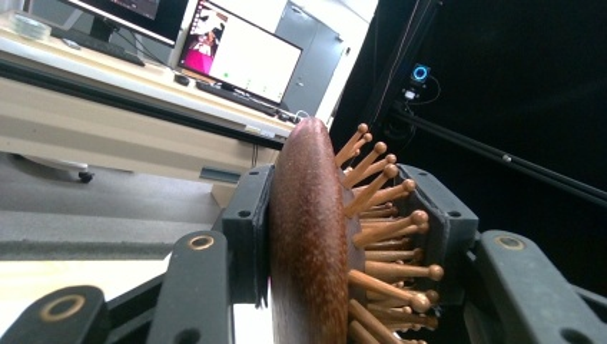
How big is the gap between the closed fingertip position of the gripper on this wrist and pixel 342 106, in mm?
1377

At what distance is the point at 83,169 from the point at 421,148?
175.6 centimetres

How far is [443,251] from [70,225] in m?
1.679

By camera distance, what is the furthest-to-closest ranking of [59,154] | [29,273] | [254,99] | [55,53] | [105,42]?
[254,99] → [105,42] → [59,154] → [55,53] → [29,273]

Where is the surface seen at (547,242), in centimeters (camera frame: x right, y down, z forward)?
(80.8, 23.5, 102.3)

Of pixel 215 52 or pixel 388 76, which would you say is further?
pixel 215 52

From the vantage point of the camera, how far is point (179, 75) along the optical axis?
1.454 meters

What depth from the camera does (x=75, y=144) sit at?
3.952 feet

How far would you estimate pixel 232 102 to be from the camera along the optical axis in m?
1.576

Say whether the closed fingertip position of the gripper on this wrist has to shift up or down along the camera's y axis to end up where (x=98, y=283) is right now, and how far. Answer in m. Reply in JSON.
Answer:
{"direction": "down", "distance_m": 0.146}

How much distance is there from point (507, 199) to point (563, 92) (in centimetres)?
40.5

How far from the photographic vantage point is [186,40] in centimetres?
154.6

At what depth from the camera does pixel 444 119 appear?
136.3 centimetres

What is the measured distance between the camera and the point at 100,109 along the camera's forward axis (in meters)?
1.181

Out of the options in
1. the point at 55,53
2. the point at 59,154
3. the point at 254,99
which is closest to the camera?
the point at 55,53

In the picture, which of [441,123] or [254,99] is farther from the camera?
[254,99]

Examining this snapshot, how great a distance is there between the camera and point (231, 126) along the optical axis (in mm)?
1169

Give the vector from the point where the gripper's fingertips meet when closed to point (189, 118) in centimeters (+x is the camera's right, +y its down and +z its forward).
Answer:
(-40.2, -19.2, 94.9)

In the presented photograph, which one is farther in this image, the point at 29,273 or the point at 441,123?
the point at 441,123

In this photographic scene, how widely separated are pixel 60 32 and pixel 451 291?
162.0 centimetres

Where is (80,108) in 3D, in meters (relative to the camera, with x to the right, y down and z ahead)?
(-0.831, -0.238, 1.146)

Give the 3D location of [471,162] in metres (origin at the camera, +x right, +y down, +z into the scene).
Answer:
(0.672, -0.038, 1.243)

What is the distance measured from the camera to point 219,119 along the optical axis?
140.8cm

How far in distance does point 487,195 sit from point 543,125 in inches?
12.02

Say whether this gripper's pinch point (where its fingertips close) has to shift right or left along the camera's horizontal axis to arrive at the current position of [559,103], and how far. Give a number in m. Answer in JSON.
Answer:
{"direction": "right", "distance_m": 0.859}

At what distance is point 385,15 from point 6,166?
193.2 cm

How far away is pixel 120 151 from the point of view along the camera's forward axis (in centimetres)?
130.0
